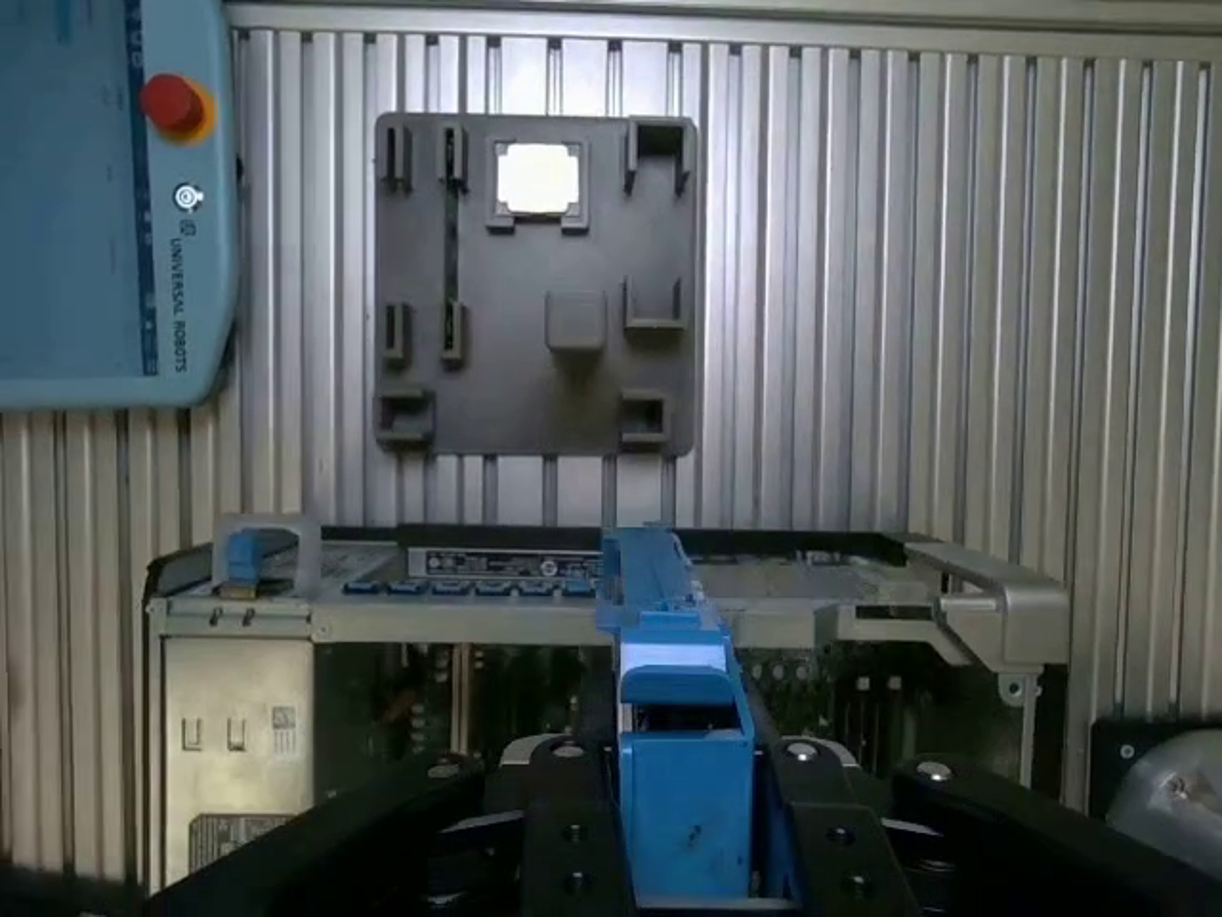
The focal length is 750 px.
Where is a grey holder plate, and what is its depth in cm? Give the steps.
Pixel: (472, 272)
Endpoints: (534, 452), (538, 118)
Size in pixels = sqrt((538 - 534)^2 + (452 - 118)^2) = 334 px
True size: about 21.4 cm
Depth = focal length * true size / size in pixels = 750 * 21.4 / 334 = 48.1 cm
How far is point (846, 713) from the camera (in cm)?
49.1
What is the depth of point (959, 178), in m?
0.497
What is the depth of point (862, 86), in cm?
49.2
